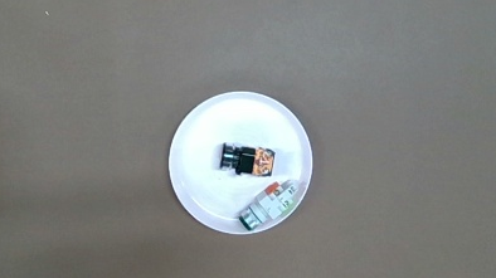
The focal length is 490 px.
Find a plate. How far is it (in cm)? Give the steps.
Pixel: (236, 117)
Endpoints: (169, 162), (311, 162)
Span in pixels = 311 − 169 = 142 px
Real span ≈ 18.6 cm
Distance = focal length × real span / span in pixels = 490 × 18.6 / 142 = 64.2 cm
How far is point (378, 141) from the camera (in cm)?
64.8
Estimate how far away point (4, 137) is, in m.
0.647
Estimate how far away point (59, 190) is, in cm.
65.1
